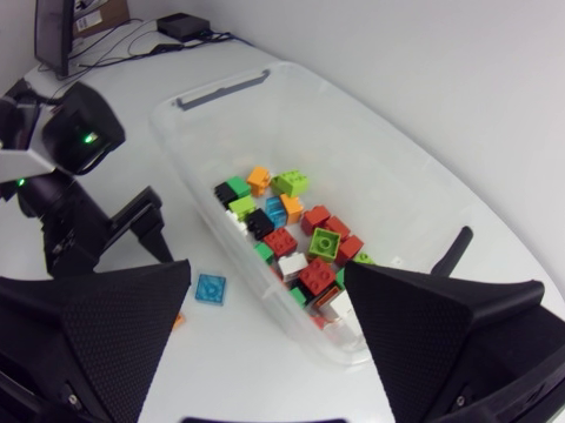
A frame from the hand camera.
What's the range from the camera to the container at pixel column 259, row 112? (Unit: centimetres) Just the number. 32.6
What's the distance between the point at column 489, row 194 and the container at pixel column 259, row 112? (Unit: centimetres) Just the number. 48.2
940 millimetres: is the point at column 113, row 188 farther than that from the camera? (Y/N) N
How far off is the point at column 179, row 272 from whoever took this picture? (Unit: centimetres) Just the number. 9.2
